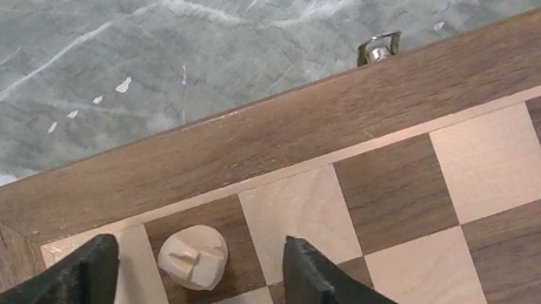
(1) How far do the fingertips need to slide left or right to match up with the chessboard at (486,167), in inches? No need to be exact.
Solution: For the chessboard at (486,167): 3 inches right.
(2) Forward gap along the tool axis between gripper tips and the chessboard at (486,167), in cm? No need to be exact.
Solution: 2 centimeters along the approach axis.
